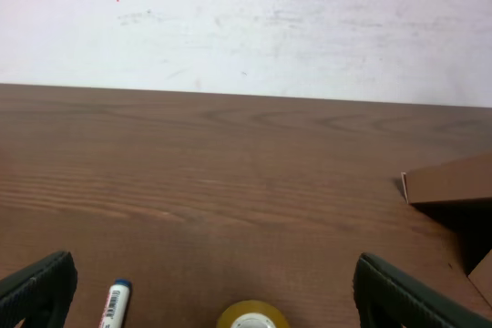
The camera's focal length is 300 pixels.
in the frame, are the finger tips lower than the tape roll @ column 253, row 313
no
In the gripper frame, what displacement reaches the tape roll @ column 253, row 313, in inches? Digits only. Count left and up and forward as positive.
-1.3, -4.7, 2.9
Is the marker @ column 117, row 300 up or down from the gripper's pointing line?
down
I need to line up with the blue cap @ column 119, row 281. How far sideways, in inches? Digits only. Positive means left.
2.9
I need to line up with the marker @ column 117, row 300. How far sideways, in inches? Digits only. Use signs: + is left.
2.7
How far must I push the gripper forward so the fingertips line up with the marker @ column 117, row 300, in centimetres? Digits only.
8.5
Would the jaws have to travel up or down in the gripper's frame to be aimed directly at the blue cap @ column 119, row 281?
down
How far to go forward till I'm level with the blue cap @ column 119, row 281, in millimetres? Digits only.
102
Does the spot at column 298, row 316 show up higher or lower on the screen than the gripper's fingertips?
lower
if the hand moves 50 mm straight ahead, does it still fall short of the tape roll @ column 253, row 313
yes
